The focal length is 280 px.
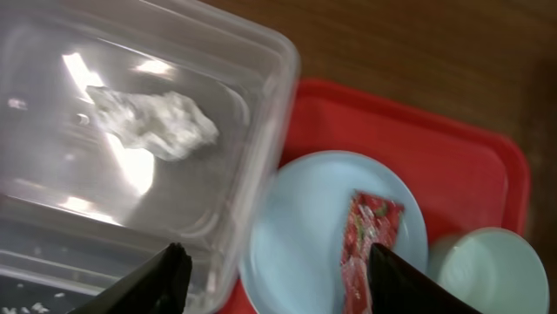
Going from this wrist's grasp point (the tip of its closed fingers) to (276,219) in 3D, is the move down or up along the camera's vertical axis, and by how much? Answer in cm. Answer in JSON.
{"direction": "down", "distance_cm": 2.7}

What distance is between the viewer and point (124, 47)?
0.864ft

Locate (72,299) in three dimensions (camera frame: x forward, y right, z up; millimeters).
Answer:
(249, -183, -126)

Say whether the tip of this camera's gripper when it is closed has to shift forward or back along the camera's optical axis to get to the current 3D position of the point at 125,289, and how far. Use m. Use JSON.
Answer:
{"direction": "back", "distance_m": 0.032}

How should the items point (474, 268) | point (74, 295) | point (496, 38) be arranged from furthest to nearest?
point (496, 38) > point (474, 268) > point (74, 295)

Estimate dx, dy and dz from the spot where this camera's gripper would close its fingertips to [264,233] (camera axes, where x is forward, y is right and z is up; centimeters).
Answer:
(18.0, -1.3, -3.9)

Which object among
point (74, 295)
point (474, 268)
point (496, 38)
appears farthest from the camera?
point (496, 38)

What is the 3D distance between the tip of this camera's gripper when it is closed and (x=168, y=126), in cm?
17.3

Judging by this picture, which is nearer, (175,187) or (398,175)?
(175,187)

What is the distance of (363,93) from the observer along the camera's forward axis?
29.3cm

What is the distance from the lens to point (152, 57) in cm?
27.0

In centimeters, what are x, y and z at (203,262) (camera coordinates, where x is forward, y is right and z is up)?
(26.3, -7.1, -9.8)

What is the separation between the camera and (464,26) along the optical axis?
1.090ft

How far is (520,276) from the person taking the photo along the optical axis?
0.933ft

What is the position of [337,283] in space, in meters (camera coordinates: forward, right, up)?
(0.282, 0.059, -0.126)

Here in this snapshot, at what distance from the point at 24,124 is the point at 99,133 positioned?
0.063m

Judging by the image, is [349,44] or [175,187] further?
[349,44]

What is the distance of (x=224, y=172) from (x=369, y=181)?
0.147 m

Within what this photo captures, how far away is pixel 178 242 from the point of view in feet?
0.871

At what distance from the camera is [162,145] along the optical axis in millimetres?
230

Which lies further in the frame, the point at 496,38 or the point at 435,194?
the point at 496,38

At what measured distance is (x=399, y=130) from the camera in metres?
0.307

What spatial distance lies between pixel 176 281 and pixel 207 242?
0.631ft

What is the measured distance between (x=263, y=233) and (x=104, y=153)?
166 mm

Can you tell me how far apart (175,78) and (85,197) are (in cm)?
13.7

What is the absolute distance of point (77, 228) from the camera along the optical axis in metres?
0.253

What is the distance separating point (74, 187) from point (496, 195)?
0.441 m
